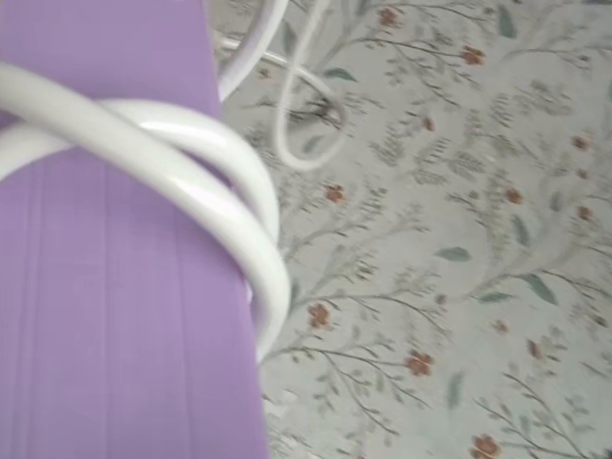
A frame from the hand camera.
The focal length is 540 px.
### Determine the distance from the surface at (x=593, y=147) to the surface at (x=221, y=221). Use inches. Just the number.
19.0

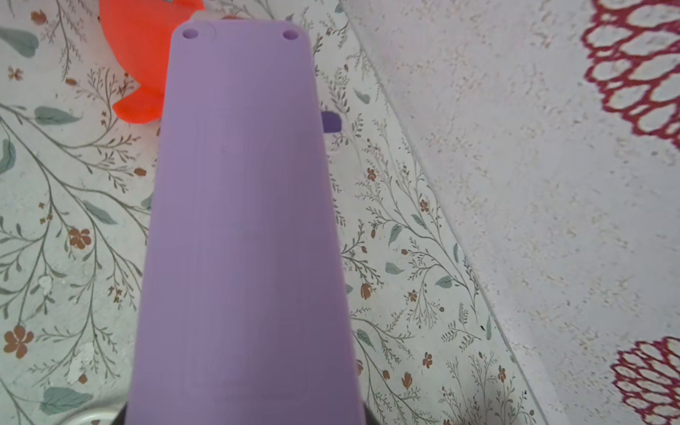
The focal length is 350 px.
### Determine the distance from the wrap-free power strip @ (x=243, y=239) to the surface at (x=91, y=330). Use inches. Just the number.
8.1

